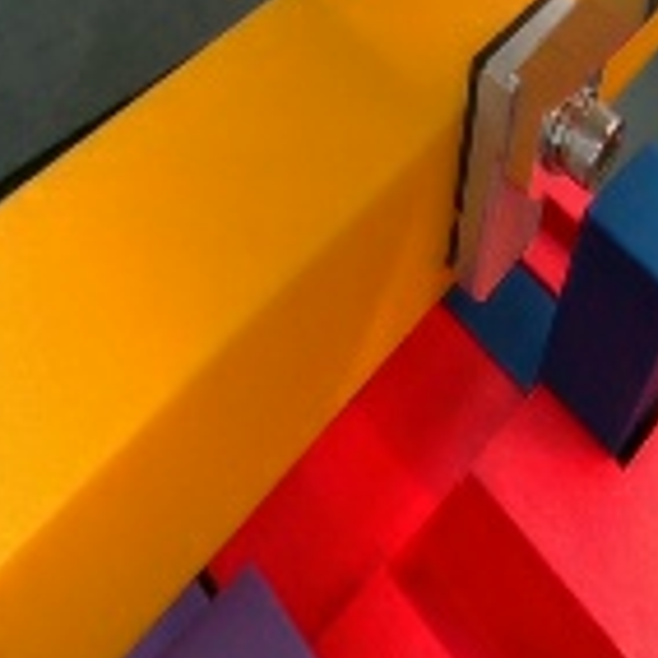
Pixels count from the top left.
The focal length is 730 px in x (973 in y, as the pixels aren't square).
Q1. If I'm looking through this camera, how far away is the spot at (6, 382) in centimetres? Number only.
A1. 9.1

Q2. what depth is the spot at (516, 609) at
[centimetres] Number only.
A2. 21.6

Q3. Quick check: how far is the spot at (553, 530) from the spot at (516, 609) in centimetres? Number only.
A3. 2.8

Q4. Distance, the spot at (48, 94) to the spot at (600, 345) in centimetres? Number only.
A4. 26.1

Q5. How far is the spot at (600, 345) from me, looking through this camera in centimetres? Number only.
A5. 19.4

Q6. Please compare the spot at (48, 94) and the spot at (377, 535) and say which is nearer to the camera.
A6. spot at (377, 535)

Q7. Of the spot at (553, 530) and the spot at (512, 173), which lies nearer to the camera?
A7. spot at (512, 173)

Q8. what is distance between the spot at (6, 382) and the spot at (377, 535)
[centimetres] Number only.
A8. 13.6

